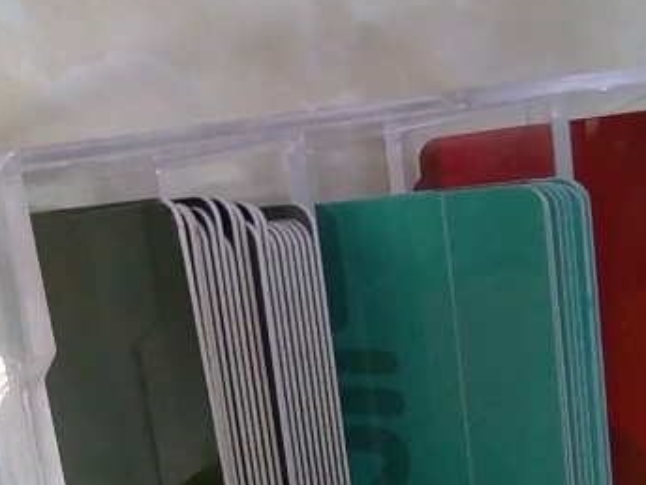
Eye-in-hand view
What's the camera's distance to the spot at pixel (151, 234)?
8.2 cm
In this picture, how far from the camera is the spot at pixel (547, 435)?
9.1 cm
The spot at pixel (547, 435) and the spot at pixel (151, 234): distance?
5.3 cm
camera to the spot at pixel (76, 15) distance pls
12.6 cm
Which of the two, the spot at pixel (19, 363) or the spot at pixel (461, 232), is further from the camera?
The spot at pixel (19, 363)
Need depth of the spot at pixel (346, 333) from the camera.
9.8 cm
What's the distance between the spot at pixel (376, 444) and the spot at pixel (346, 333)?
1.5 cm
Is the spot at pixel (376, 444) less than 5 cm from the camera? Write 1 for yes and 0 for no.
0
